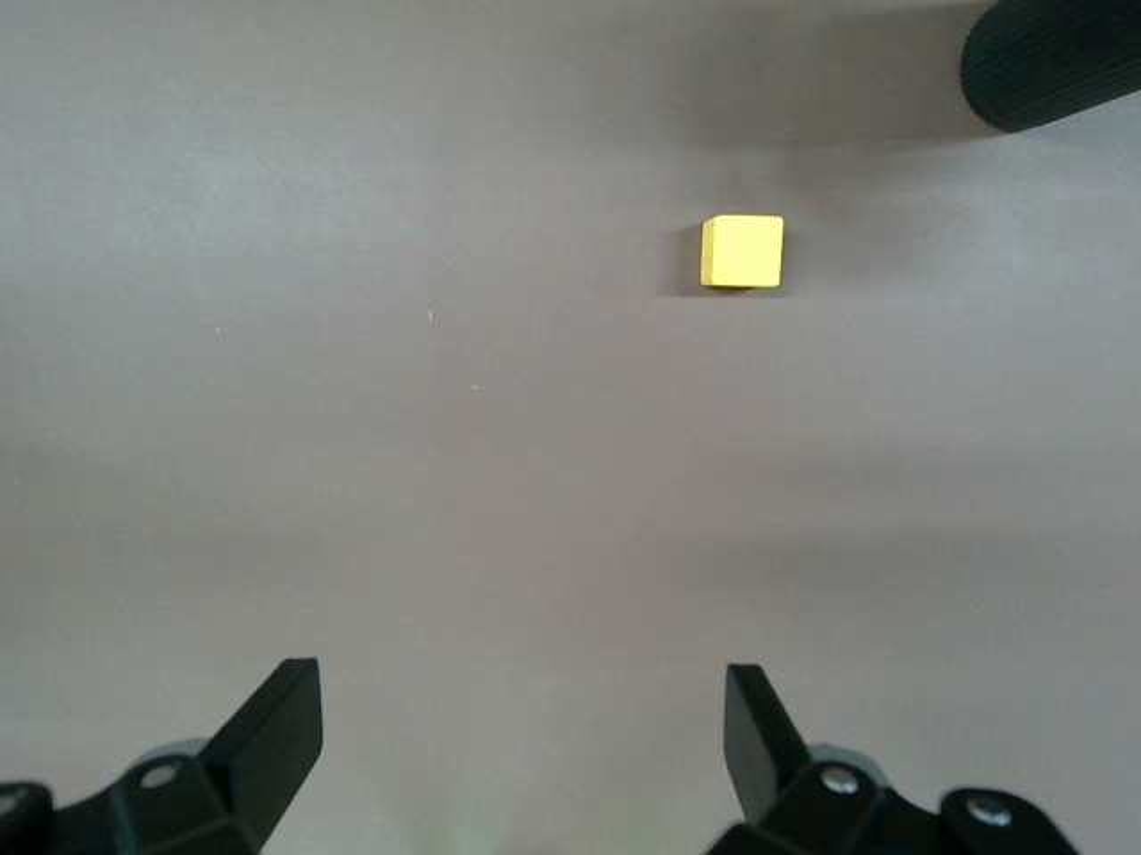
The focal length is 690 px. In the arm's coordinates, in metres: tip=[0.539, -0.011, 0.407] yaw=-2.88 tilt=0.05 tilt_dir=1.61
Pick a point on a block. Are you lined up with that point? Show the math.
Block: at (742, 244)
Going straight down, the gripper lands at: (562, 420)
Error right in the image ≈ 0.131 m
Error up in the image ≈ 0.134 m
Image right, in the arm's axes = (cos(yaw), sin(yaw)) = (cos(-2.88), sin(-2.88)) = (-0.966, -0.259)
Image up, in the arm's axes = (-sin(yaw), cos(yaw)) = (0.259, -0.966)
Move = error right · image right + error up · image up = 0.131 · (-0.966, -0.259) + 0.134 · (0.259, -0.966) = (-0.092, -0.163) m
Target = tip + move = (0.539, -0.011) + (-0.092, -0.163) = (0.447, -0.174) m
Length of the move = √((-0.092)² + (-0.163)²) = 0.187 m
Lined up (within 0.02 m)? 0.187 ≥ 0.02, so no
